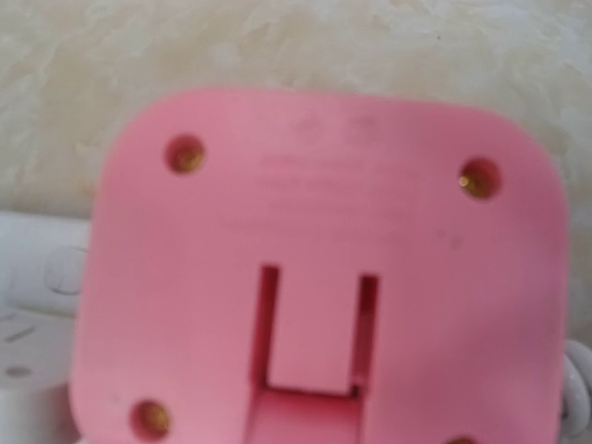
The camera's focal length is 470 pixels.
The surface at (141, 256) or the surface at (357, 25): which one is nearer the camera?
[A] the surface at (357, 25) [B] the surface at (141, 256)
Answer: [B]
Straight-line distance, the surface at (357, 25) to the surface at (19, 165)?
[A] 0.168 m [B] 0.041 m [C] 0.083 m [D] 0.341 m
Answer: [A]
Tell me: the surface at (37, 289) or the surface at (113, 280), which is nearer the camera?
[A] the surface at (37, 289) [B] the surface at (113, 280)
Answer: [B]
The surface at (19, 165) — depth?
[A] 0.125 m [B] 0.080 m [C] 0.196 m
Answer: [C]
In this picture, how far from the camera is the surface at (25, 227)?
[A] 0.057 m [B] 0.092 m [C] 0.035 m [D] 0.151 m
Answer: [D]
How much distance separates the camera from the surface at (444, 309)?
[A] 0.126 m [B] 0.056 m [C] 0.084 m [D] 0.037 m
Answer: [B]
